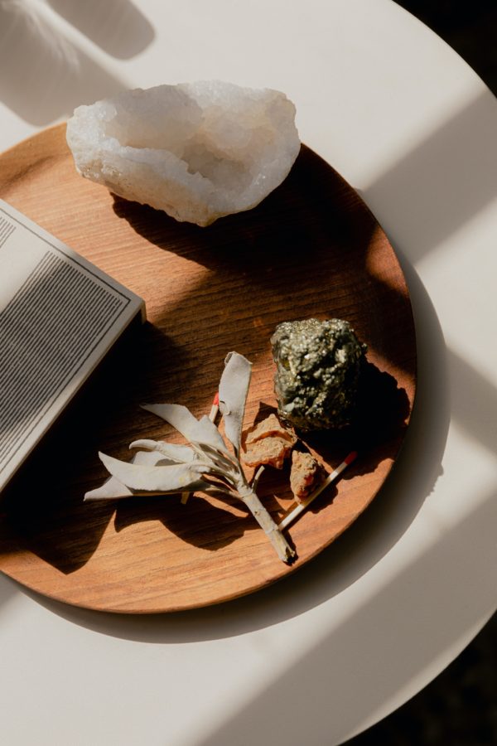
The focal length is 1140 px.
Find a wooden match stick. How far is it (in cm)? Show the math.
Position in the image: (316, 491)
Endpoints: (279, 529), (356, 452)
Size in the image = sqrt((356 - 279)**2 + (529 - 452)**2) = 109 px
Real size ~ 4.9 cm
Distance from the camera = focal length * real size / size in the image = 1140 * 4.9 / 109 = 51.2 cm
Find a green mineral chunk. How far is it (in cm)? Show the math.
Position in the image: (316, 372)
Endpoints: (315, 318), (318, 428)
Size in the image = sqrt((318 - 315)**2 + (428 - 318)**2) = 110 px
Real size ~ 4.8 cm
Distance from the camera = focal length * real size / size in the image = 1140 * 4.8 / 110 = 49.7 cm
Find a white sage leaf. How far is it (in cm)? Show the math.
Position in the image: (155, 475)
Endpoints: (105, 467), (205, 482)
Size in the image = sqrt((205 - 105)**2 + (482 - 467)**2) = 101 px
Real size ~ 4.4 cm
Distance from the camera = focal length * real size / size in the image = 1140 * 4.4 / 101 = 49.7 cm
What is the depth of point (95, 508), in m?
0.51
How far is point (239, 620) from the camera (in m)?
0.51
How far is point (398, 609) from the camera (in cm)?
51.0
